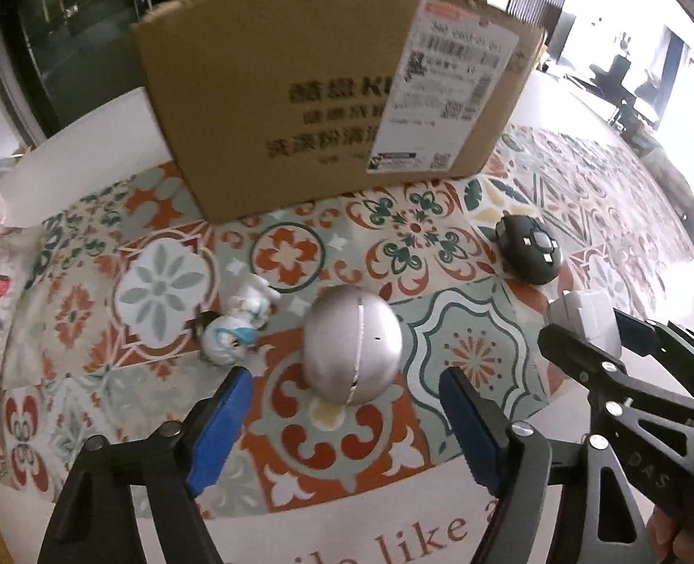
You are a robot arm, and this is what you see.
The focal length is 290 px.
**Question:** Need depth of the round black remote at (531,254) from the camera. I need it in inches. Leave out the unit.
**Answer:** 6.9

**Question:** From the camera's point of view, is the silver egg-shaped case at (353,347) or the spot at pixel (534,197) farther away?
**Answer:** spot at pixel (534,197)

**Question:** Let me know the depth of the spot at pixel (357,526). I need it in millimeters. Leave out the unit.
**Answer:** 117

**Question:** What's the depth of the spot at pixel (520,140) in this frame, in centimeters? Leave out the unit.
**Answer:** 28.8

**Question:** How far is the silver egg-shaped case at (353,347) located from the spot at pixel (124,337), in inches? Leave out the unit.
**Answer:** 6.1

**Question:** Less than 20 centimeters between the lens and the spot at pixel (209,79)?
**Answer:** Yes

